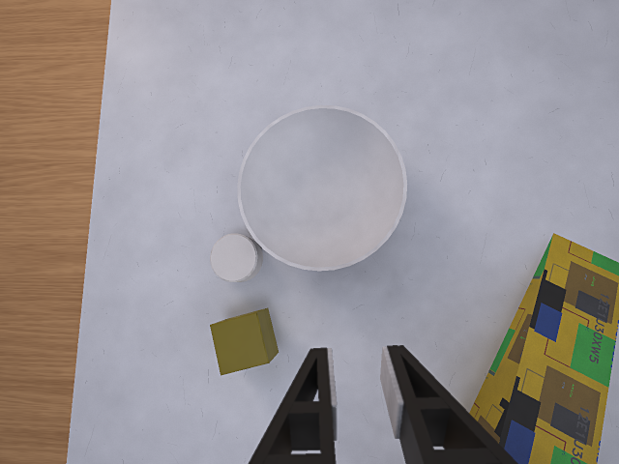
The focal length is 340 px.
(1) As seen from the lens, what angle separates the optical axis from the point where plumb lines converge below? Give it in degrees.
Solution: 10°
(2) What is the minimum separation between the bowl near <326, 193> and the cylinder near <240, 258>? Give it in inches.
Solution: 0.4 inches
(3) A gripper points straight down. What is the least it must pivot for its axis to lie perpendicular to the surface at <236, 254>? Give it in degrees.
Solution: 0°
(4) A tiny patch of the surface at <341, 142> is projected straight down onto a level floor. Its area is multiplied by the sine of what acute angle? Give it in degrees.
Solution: 51°
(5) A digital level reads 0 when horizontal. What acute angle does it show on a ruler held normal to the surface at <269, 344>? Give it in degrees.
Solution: 1°
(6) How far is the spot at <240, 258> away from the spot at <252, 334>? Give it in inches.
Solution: 2.7 inches
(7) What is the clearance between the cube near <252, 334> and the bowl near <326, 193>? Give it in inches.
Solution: 1.8 inches
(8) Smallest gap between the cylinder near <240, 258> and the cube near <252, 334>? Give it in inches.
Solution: 1.2 inches
